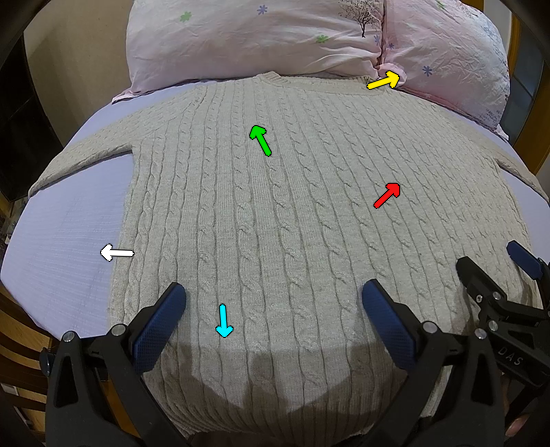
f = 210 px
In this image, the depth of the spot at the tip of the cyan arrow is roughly four inches.
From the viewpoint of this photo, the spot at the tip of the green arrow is seven inches away.
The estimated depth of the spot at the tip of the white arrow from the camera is five inches.
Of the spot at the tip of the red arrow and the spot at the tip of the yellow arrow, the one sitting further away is the spot at the tip of the yellow arrow.
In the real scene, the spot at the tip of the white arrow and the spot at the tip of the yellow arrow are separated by twenty inches, point to point.
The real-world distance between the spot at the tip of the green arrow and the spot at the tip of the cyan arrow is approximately seven inches.
